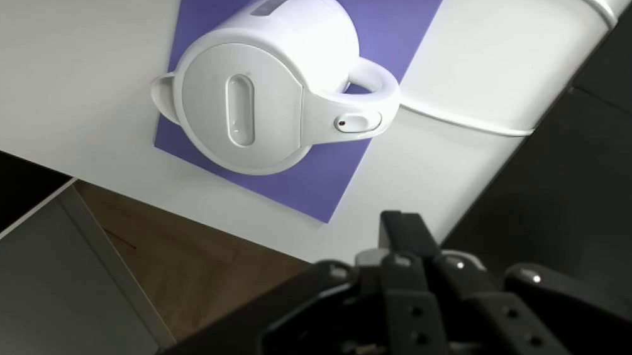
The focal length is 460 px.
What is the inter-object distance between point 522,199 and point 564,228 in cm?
6.3

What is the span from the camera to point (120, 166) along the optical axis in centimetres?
66.0

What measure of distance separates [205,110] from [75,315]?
154.8 cm

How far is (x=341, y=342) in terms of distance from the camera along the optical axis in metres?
0.122

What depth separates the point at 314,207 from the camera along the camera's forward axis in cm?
61.7

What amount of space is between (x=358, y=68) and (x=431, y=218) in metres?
0.236

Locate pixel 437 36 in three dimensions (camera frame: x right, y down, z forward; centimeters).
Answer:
(12.5, -14.4, 47.7)

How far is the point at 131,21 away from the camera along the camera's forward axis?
542 millimetres

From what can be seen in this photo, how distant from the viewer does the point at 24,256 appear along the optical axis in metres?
1.478

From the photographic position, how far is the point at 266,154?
380 millimetres

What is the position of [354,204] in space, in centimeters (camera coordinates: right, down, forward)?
(5.1, 3.6, 60.4)

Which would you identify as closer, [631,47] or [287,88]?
[287,88]

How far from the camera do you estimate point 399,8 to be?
1.550 ft

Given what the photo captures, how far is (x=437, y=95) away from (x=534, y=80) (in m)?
0.098

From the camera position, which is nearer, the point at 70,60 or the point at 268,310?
the point at 268,310

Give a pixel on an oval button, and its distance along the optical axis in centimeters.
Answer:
[357,122], 35.7 centimeters

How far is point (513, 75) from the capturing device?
1.574 ft

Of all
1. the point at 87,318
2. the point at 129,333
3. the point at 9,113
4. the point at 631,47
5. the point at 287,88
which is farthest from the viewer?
the point at 129,333
